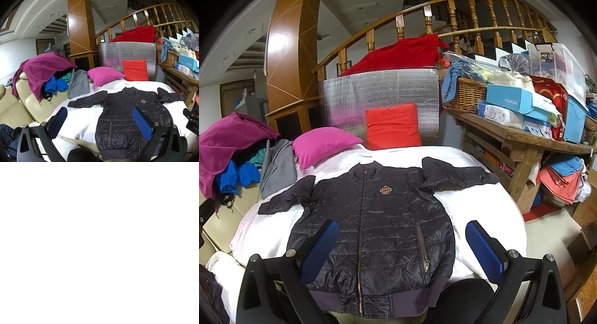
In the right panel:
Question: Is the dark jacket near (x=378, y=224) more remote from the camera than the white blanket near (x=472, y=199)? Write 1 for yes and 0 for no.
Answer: 0

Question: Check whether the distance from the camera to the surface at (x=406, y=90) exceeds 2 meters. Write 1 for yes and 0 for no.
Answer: 0

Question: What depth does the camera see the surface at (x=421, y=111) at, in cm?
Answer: Roughly 120.1 centimeters from the viewpoint.

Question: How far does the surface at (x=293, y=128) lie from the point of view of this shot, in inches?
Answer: Somewhere near 39.5 inches.

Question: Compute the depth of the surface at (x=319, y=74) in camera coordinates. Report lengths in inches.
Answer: Estimated at 40.2 inches.

